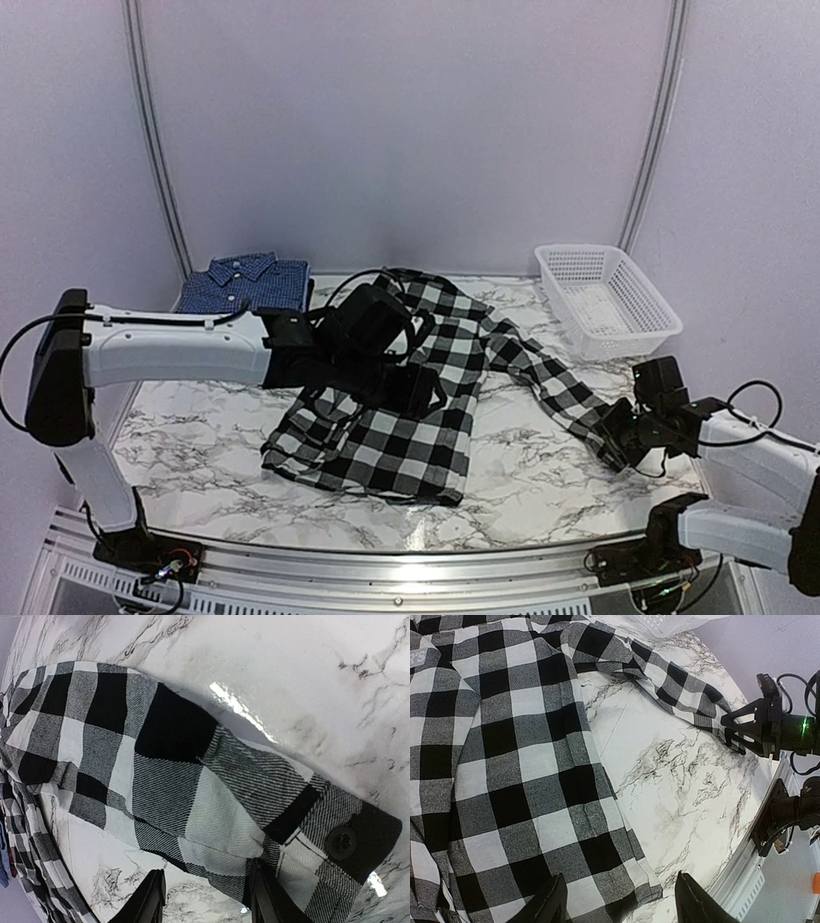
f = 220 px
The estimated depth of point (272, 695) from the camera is 9.1 centimeters.
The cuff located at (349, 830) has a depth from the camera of 7.2 centimeters.
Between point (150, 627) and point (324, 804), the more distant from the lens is point (150, 627).
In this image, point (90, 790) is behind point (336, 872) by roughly 8.4 centimeters.
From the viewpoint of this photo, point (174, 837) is 11.0 centimeters away.
